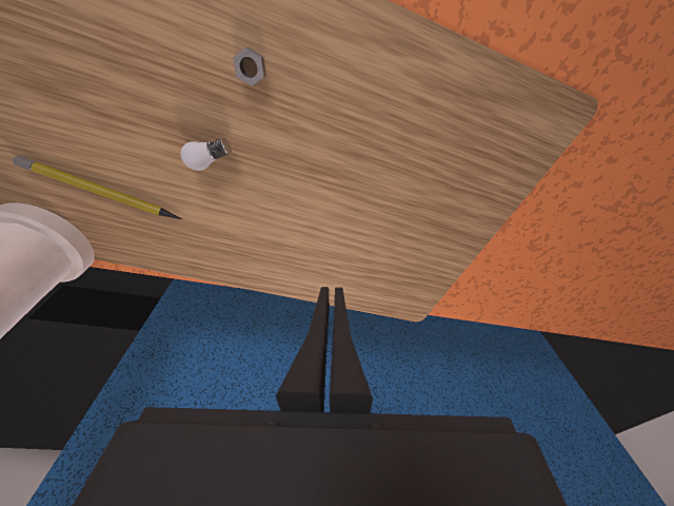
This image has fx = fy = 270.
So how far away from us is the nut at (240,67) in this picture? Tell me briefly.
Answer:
Roughly 18.7 centimeters from the viewpoint.
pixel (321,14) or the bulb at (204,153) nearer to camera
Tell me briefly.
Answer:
Pixel (321,14), by the look of it.
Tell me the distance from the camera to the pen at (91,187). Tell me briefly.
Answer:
Roughly 23.9 centimeters from the viewpoint.
